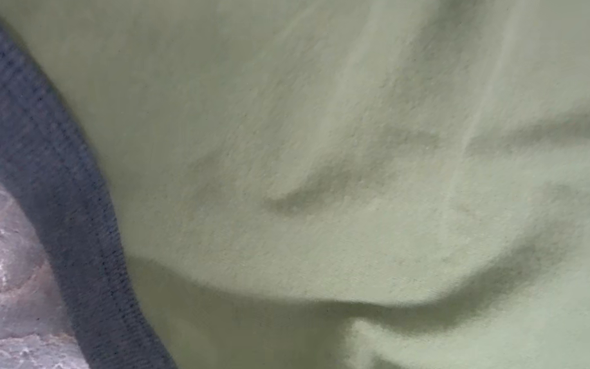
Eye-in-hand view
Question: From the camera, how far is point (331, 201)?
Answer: Point (331, 201) has a depth from the camera of 121 mm.

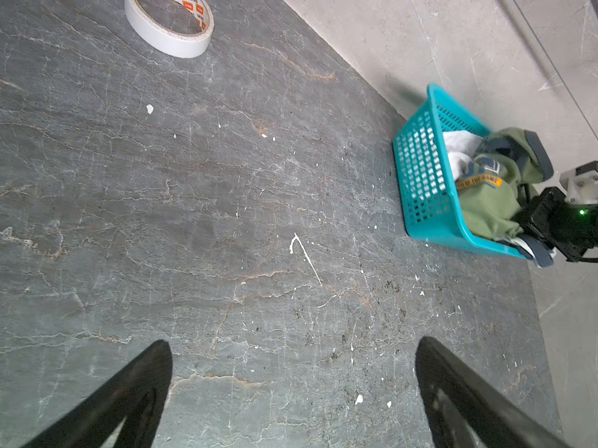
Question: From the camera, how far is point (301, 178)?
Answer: Point (301, 178) has a depth from the camera of 341 mm.

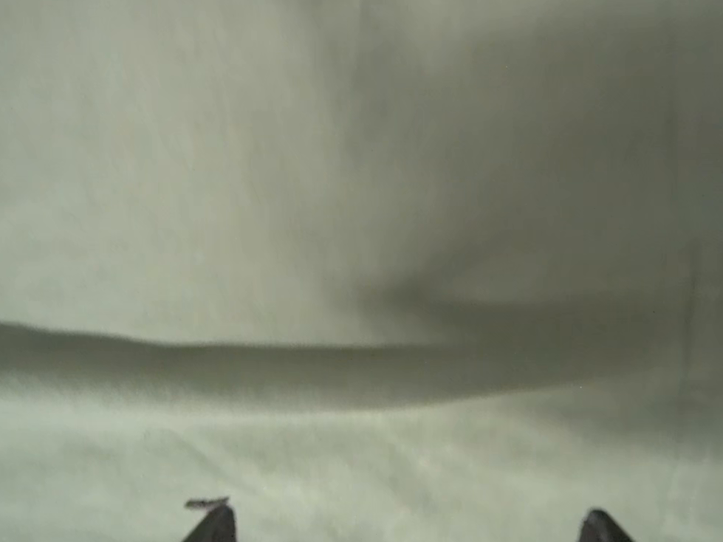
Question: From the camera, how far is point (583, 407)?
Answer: Point (583, 407) has a depth from the camera of 137 mm.

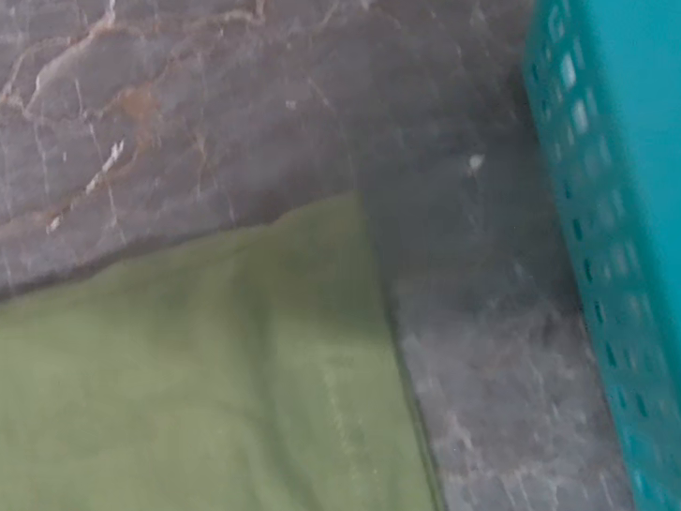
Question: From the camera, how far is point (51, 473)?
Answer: Point (51, 473) has a depth from the camera of 171 mm.

